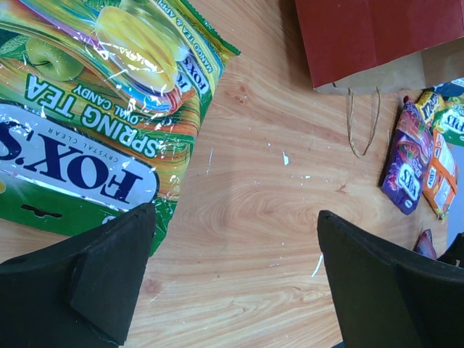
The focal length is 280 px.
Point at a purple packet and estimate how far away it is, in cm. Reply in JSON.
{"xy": [407, 168], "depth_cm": 43.7}
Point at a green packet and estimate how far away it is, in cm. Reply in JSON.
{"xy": [109, 81], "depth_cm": 15.2}
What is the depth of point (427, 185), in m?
0.54
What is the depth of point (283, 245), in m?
0.29
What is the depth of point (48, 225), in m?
0.15
